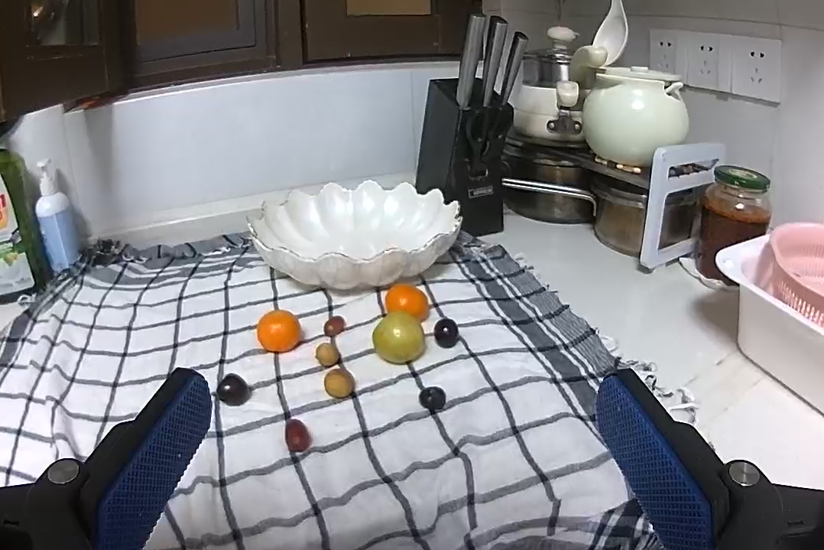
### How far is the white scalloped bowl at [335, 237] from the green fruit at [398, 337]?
It's about 0.314 m.

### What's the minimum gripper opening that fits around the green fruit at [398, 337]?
0.047 m wide.

